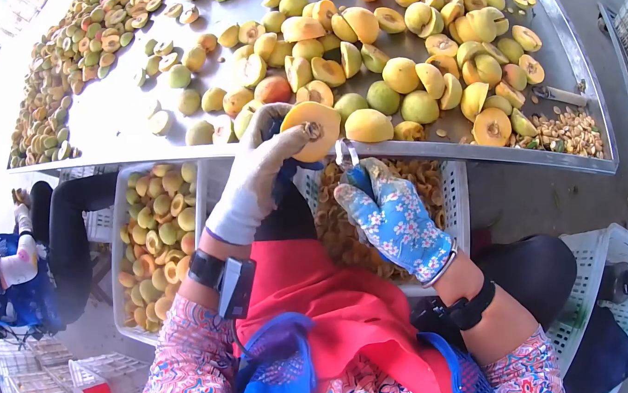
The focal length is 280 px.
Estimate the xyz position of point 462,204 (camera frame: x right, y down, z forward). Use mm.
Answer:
(296, 14, 511)

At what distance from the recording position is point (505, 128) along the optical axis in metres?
0.351

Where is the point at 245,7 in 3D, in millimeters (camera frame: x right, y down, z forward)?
(-170, -492, 603)

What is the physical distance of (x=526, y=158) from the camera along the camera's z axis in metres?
0.327

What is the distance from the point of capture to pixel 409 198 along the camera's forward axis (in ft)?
0.869

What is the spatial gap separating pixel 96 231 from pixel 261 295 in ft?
2.568

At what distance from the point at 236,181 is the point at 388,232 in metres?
0.167

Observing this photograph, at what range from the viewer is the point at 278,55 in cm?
49.3

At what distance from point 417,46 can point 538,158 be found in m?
0.310

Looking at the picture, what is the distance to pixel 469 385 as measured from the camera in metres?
0.189

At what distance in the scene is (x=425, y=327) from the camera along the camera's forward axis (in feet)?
0.982

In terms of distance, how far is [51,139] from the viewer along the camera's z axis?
0.680m

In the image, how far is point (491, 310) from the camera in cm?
23.9

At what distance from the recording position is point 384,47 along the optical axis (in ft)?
1.550

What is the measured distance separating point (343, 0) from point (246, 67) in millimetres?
296

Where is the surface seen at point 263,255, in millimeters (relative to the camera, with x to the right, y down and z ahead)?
(-81, 94, 445)

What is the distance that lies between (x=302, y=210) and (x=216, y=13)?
56.7cm
